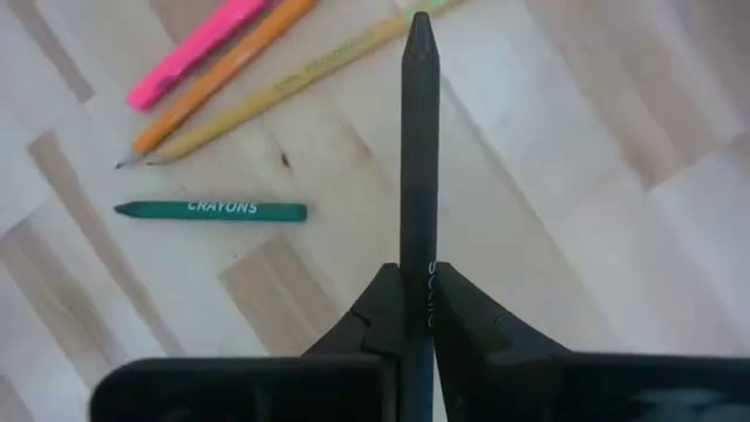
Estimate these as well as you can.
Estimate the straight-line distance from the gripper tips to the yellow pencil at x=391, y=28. 10.8 cm.
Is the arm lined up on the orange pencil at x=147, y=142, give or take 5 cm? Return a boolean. False
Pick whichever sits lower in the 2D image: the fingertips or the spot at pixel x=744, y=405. The spot at pixel x=744, y=405.
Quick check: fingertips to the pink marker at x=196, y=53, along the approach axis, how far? 8.1 cm.
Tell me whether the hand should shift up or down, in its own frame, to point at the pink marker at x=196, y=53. Up.
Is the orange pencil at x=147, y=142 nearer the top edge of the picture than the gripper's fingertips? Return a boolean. True.
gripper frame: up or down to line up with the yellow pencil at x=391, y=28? Up.
